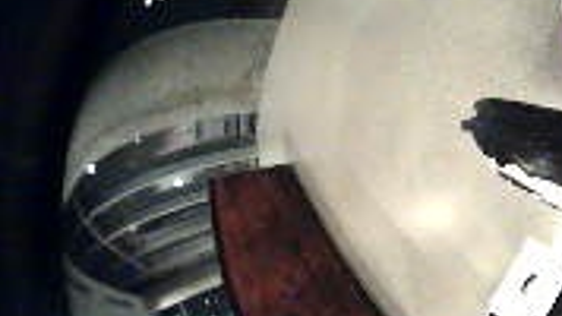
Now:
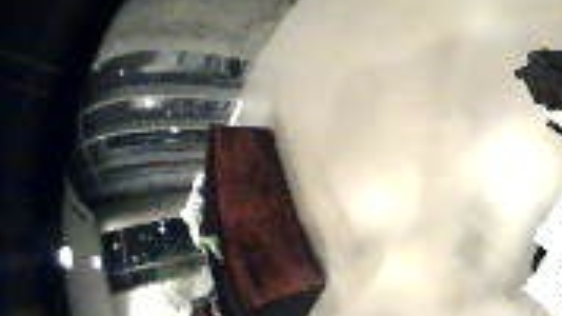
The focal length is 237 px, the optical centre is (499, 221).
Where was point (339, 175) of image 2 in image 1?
[400, 199]
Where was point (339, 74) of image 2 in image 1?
[357, 43]
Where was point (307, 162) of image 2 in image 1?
[344, 192]
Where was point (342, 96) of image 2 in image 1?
[371, 68]
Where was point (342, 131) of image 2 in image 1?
[386, 121]
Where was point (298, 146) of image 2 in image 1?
[325, 174]
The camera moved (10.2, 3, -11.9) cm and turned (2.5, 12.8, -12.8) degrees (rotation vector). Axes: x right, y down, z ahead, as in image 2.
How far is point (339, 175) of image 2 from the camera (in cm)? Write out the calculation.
Same point in image 1: (400, 199)
Lens distortion: too large to triangulate
Depth by eye ≈ 26.0 cm
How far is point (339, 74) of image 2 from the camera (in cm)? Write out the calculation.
Same point in image 1: (357, 43)
Lens distortion: too large to triangulate
Depth by eye ≈ 24.9 cm
